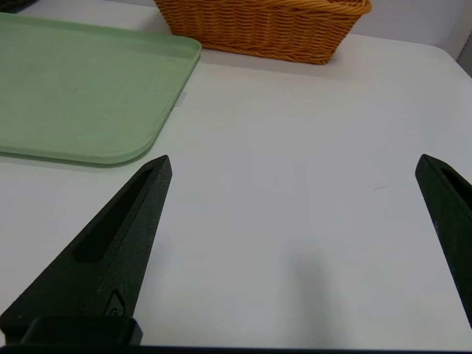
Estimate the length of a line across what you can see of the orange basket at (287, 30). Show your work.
True size ≈ 23.8 cm
Edge pixels: (171, 31), (348, 31)
Apparent size = 348 − 171 = 177 px
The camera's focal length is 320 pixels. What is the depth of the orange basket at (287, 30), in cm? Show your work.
Distance from the camera = focal length × true size / apparent size = 320 × 23.8 / 177 = 43.0 cm
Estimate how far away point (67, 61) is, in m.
0.377
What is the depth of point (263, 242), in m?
0.220
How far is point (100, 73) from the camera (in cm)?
36.5
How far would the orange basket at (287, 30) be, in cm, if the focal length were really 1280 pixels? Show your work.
Distance from the camera = focal length × true size / apparent size = 1280 × 23.8 / 177 = 172.1 cm
